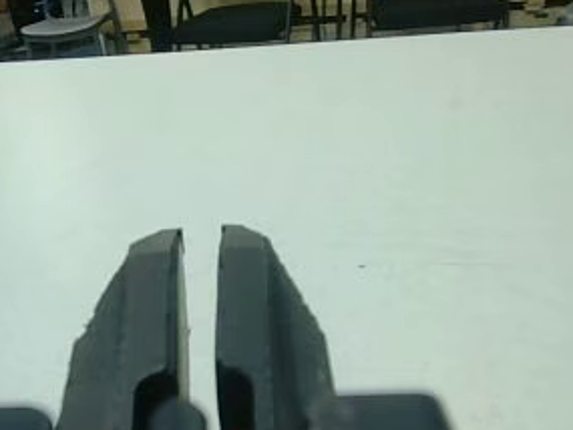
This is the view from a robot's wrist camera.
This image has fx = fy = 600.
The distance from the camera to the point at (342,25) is 2.5 metres.
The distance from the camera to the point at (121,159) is 0.4 metres.
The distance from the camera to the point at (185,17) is 2.5 metres.
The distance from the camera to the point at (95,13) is 2.8 metres.
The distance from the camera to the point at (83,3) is 3.0 metres.
